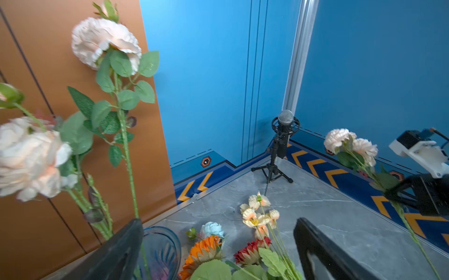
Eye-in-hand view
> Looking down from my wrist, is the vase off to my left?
Yes.
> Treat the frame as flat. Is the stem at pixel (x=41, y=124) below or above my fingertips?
Above.
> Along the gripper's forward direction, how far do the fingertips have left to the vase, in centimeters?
9
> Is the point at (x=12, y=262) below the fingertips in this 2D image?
Yes.
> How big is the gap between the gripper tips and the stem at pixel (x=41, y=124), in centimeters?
25
